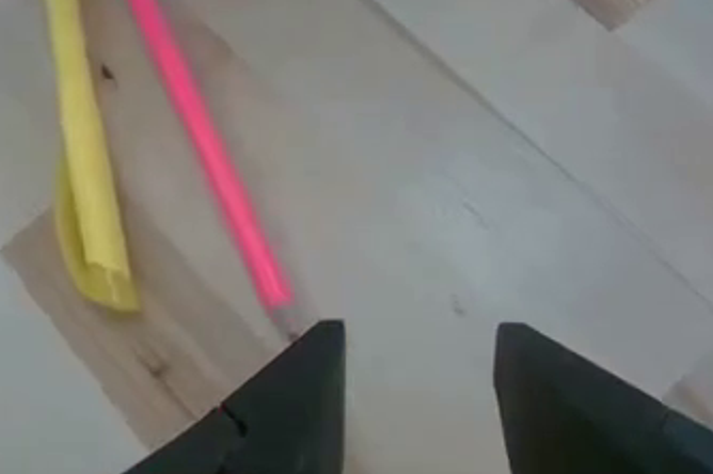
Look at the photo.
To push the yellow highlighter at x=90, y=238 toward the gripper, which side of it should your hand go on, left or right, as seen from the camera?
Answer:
Left.
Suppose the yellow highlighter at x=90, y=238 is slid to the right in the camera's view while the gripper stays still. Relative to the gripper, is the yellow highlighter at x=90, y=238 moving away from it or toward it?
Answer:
Toward it.
